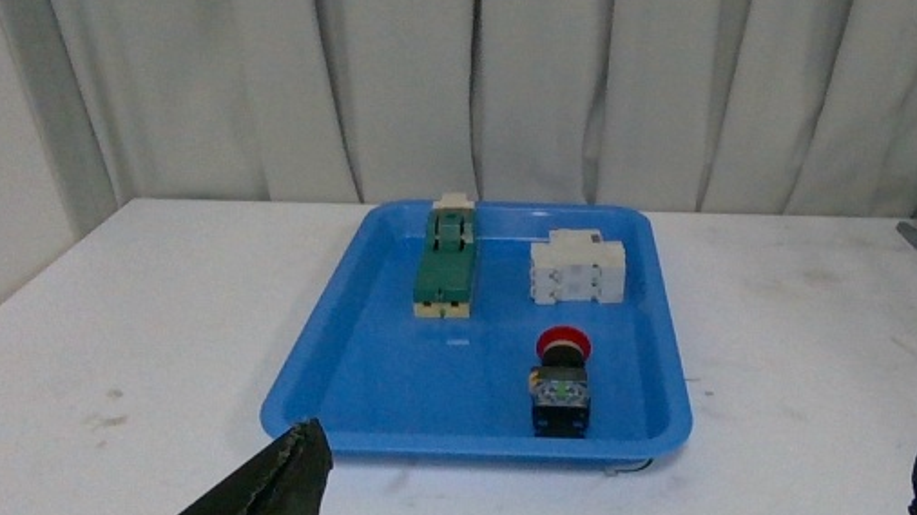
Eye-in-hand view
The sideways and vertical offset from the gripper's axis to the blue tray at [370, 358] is 13 cm to the left and 24 cm down.
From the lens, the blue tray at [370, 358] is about 53 cm away.
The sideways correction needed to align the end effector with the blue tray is 13 cm to the left.
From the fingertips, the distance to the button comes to 36 cm.
